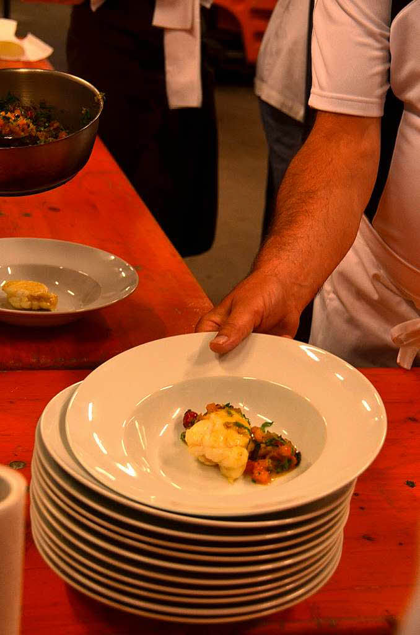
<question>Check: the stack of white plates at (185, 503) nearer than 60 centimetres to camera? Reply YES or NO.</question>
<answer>NO</answer>
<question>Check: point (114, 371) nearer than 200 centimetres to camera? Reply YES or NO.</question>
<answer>YES</answer>
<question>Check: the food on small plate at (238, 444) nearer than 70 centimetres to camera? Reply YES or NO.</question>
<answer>NO</answer>
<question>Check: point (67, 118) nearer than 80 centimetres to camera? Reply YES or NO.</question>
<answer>NO</answer>
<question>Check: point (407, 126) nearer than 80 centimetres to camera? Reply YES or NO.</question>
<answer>NO</answer>
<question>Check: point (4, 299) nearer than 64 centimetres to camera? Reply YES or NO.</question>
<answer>NO</answer>
